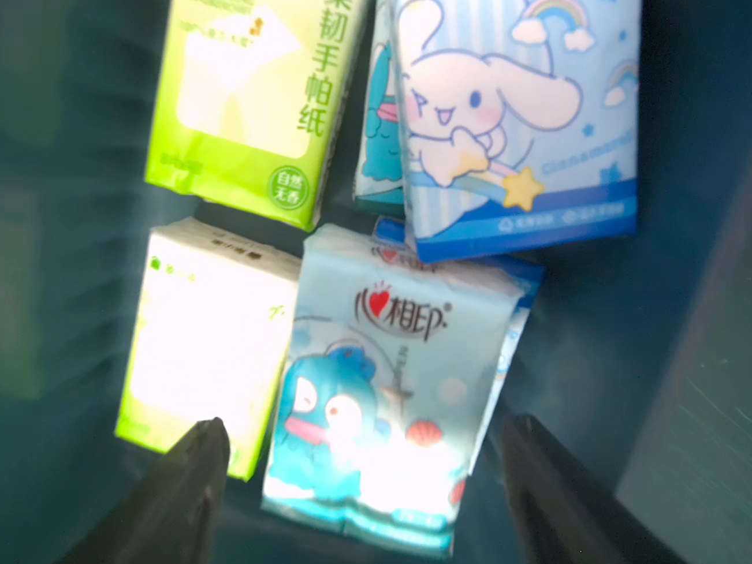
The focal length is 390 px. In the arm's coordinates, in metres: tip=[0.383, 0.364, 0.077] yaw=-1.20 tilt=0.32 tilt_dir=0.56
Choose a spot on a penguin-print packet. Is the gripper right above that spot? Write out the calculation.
Penguin-print packet: pixel (388, 378)
Where the gripper would land: (359, 431)
Error right in the picture ≈ 0.008 m
Error up in the picture ≈ 0.014 m
Picture right, in the arm's axes = (cos(yaw), sin(yaw)) = (cos(-1.20), sin(-1.20)) = (0.362, -0.932)
Picture up, in the arm's axes = (-sin(yaw), cos(yaw)) = (0.932, 0.362)
Move = error right × picture right + error up × picture up = 0.008 × (0.362, -0.932) + 0.014 × (0.932, 0.362) = (0.016, -0.002) m
Goal = tip + move = (0.383, 0.364) + (0.016, -0.002) = (0.399, 0.362) m
Length of the move = √(0.016² + (-0.002)²) = 0.016 m
Lined up (within 0.02 m)? 0.016 < 0.02, so yes
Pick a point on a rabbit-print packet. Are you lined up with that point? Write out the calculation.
Rabbit-print packet: pixel (514, 78)
Where the gripper would land: (359, 431)
Error right in the picture ≈ 0.034 m
Error up in the picture ≈ 0.082 m
Picture right, in the arm's axes = (cos(yaw), sin(yaw)) = (cos(-1.20), sin(-1.20)) = (0.362, -0.932)
Picture up, in the arm's axes = (-sin(yaw), cos(yaw)) = (0.932, 0.362)
Move = error right × picture right + error up × picture up = 0.034 × (0.362, -0.932) + 0.082 × (0.932, 0.362) = (0.089, -0.002) m
Goal = tip + move = (0.383, 0.364) + (0.089, -0.002) = (0.472, 0.362) m
Length of the move = √(0.089² + (-0.002)²) = 0.089 m
Lined up (within 0.02 m)? 0.089 ≥ 0.02, so no
